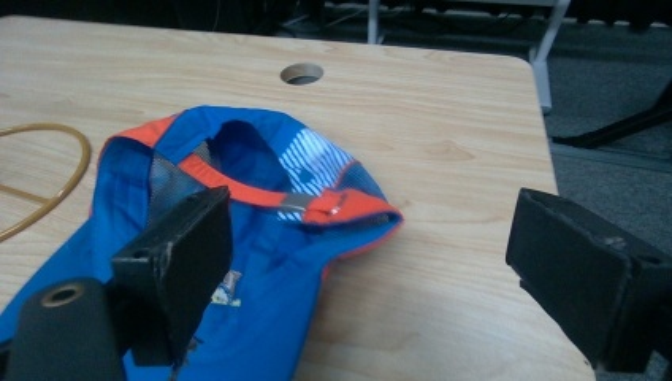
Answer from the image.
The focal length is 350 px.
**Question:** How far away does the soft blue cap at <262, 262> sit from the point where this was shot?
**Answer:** 220 mm

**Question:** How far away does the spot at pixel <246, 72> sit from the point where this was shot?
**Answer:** 402 mm

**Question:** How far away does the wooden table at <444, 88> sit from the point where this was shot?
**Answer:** 359 mm

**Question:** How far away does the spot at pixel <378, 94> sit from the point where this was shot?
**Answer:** 358 mm

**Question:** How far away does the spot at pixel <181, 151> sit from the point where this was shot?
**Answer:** 243 mm

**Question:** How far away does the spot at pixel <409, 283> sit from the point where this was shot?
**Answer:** 215 mm

